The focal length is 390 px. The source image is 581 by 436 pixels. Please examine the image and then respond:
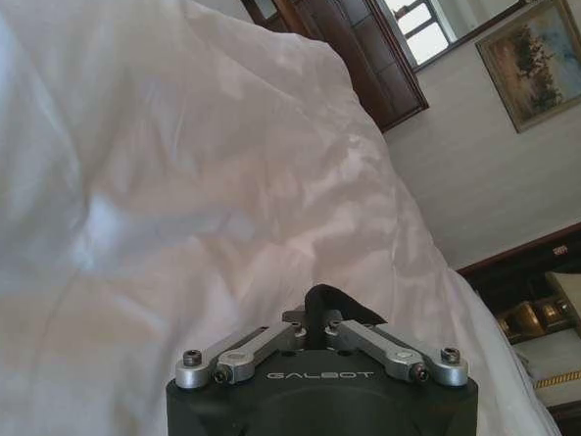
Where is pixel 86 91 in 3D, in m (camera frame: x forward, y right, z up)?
(0.187, -0.099, 0.061)

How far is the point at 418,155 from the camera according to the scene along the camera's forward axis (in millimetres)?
3331

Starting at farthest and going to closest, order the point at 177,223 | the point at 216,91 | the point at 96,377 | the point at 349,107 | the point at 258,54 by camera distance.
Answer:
1. the point at 349,107
2. the point at 258,54
3. the point at 216,91
4. the point at 177,223
5. the point at 96,377

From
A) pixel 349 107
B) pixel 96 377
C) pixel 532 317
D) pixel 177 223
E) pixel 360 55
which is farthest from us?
pixel 360 55

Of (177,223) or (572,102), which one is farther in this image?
(572,102)

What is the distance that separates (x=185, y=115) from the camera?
0.276 metres

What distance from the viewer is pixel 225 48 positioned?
1.358 ft

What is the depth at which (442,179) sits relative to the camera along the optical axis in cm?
336.1

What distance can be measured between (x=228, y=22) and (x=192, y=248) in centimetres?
30.7

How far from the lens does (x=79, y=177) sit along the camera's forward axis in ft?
0.599

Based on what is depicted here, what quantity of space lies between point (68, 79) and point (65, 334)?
0.381ft

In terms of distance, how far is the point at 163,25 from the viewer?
0.280 m

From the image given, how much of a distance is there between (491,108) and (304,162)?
3.093 metres

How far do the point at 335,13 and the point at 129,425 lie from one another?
293.4 centimetres

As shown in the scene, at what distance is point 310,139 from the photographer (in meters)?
0.594

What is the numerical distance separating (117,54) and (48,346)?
0.153 metres

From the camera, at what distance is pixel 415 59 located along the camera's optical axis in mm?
3045

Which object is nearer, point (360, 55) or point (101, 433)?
point (101, 433)

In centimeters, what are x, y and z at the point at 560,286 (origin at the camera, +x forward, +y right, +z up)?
(220.3, 155.3, -39.4)

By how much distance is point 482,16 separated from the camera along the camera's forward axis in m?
2.846

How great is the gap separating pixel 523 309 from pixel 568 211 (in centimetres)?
144.1

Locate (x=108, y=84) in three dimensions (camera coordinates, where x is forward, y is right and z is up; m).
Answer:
(0.202, -0.095, 0.070)

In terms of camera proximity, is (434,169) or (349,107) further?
(434,169)
